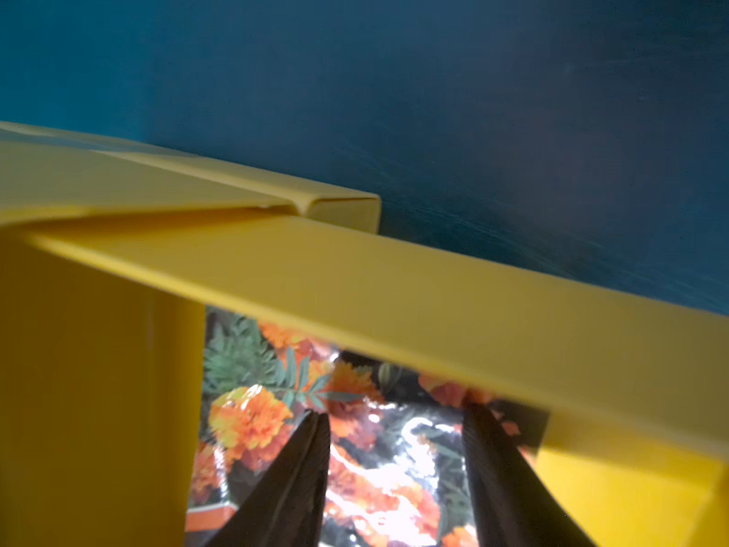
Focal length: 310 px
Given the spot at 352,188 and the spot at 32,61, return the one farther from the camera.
The spot at 32,61.

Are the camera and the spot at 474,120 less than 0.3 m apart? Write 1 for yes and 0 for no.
1

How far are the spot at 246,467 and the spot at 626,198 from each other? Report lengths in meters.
About 0.185 m.

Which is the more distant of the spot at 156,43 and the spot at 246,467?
The spot at 156,43.

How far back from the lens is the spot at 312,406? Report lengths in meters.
About 0.108 m.

